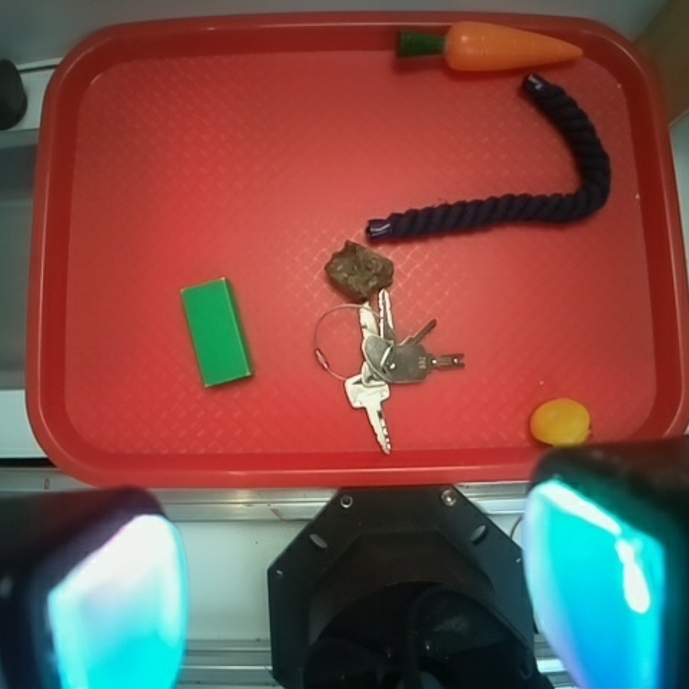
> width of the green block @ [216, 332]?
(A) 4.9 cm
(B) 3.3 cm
B
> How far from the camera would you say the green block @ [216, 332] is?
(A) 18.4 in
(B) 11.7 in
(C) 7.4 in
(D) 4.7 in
B
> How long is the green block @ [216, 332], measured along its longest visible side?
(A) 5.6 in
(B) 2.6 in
B
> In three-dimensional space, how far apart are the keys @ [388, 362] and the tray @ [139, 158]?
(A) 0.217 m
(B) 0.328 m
A
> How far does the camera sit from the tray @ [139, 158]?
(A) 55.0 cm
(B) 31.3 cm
B
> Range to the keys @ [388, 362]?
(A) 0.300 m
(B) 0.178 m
A
